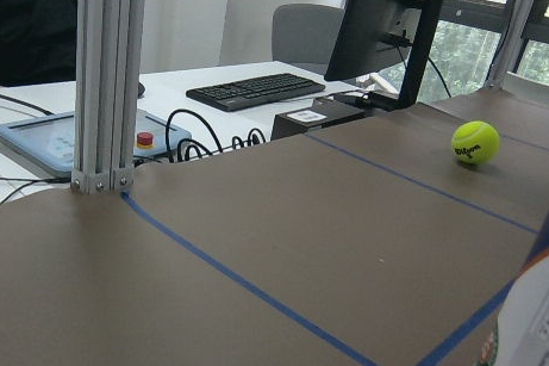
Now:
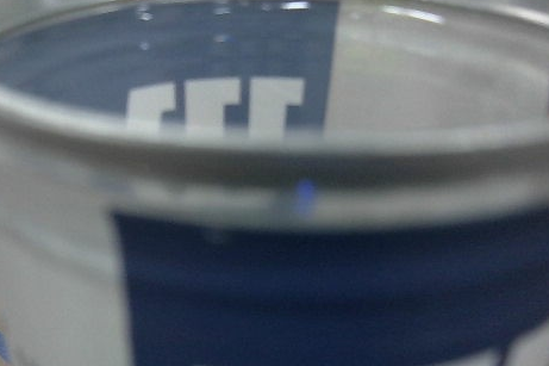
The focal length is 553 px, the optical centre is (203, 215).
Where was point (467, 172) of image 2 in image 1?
out of view
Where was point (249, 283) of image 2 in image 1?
out of view
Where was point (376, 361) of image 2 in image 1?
out of view
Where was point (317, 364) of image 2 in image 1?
out of view
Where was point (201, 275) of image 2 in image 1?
out of view
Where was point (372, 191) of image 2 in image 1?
out of view
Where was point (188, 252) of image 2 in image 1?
out of view
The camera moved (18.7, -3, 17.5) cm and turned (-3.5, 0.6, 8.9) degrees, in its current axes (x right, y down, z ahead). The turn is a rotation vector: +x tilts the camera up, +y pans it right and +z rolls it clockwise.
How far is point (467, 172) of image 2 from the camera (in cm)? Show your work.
In image 1: out of view, so can't triangulate
Depth ≈ 9.7 cm
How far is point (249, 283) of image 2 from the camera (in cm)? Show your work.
In image 1: out of view, so can't triangulate
Depth ≈ 8.7 cm
